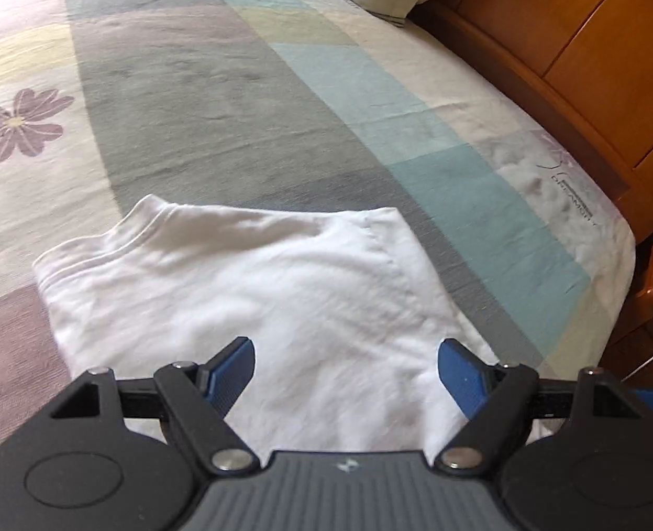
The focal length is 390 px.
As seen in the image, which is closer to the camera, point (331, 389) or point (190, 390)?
point (190, 390)

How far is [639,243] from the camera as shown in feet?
1.93

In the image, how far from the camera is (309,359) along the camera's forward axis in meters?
0.21

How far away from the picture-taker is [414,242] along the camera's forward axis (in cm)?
28.3

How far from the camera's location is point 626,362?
20.09 inches

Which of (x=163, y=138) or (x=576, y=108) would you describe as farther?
(x=576, y=108)

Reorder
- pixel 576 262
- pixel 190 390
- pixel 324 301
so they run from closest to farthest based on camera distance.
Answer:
1. pixel 190 390
2. pixel 324 301
3. pixel 576 262

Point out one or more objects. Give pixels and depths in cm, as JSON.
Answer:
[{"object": "white garment", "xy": [267, 296], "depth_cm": 23.2}, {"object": "wooden headboard", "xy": [612, 34], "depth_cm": 51.1}, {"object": "bed sheet", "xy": [205, 97], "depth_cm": 33.6}]

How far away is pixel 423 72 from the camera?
0.57 metres

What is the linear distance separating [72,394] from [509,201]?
0.46 meters

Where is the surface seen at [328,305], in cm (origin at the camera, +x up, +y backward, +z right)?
(-2.5, -23.9, 0.1)

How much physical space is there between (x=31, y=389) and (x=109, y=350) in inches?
2.15

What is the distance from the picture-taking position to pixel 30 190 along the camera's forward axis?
21.8 centimetres

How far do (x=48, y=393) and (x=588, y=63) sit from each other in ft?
2.99

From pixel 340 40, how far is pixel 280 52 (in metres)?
0.14

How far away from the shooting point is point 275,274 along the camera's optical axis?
24.5 cm

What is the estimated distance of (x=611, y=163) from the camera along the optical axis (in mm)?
584

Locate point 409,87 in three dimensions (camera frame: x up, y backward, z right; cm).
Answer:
(25.4, -51.0, 11.7)
